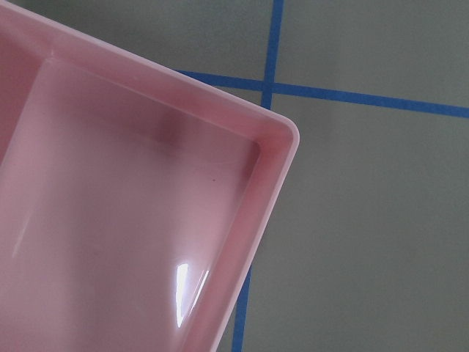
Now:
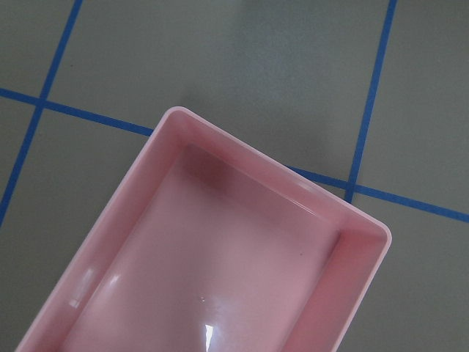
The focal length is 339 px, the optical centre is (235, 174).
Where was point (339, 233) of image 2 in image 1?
[257, 145]
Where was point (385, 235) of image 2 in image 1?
[291, 132]
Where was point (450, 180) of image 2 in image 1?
[392, 61]
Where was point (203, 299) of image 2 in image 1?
[101, 251]
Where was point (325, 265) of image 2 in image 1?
[245, 188]
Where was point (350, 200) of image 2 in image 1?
[269, 103]
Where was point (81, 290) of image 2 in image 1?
out of view
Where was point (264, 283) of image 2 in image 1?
[173, 221]
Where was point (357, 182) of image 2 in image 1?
[275, 80]
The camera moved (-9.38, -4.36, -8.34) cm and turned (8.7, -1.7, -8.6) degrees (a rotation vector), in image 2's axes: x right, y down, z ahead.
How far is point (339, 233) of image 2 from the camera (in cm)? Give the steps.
Same point in image 1: (257, 145)
Lens distortion: small
Without the rotation = (257, 145) rotated by (-8.7, 1.7, 8.6) degrees = (267, 201)
Shift in x = 267 - 339 = -72 px
Pixels from centre = 267 - 235 = 32 px
Depth = (focal length × move right - pixels from centre × move ahead) / shift = (339 × (-9.38) - 32 × (-8.34)) / (-72) = (-3179.82 - (-266.88)) / (-72) = -2912.94 / (-72) = 40.5 cm
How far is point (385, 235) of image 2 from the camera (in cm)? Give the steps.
Same point in image 1: (291, 132)
Lens distortion: small
Without the rotation = (291, 132) rotated by (-8.7, 1.7, 8.6) degrees = (303, 193)
Shift in x = 303 - 385 = -82 px
Pixels from centre = 303 - 235 = 68 px
Depth = (focal length × move right - pixels from centre × move ahead) / shift = (339 × (-9.38) - 68 × (-8.34)) / (-82) = (-3179.82 - (-567.12)) / (-82) = -2612.7 / (-82) = 31.9 cm
